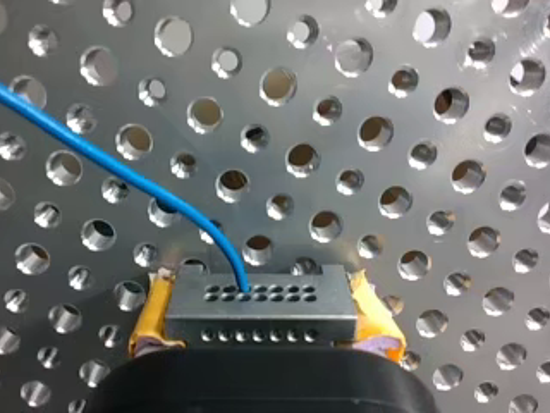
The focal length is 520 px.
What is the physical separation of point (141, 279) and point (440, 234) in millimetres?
86

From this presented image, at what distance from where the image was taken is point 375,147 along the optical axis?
0.463ft

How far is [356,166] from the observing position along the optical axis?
0.461ft

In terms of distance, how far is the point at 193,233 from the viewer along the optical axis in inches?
5.64

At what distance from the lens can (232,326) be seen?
111 millimetres

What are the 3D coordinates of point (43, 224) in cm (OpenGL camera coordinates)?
(-6.3, -0.5, -13.9)

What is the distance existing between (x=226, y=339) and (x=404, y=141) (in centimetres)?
7.0

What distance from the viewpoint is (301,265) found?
152 millimetres

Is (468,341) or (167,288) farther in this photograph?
(468,341)

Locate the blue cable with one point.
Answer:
(71, 136)

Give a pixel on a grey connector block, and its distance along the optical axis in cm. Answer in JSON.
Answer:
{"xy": [262, 305], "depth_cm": 11.5}

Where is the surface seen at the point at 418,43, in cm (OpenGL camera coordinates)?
(3.6, 4.0, -13.2)

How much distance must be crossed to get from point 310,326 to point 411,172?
5.5cm

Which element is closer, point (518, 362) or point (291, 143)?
point (291, 143)

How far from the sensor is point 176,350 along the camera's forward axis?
83 millimetres

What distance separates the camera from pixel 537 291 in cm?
15.6

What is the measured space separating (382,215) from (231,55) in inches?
2.34

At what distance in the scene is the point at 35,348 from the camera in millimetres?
151

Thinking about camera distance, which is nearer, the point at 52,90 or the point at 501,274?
the point at 52,90
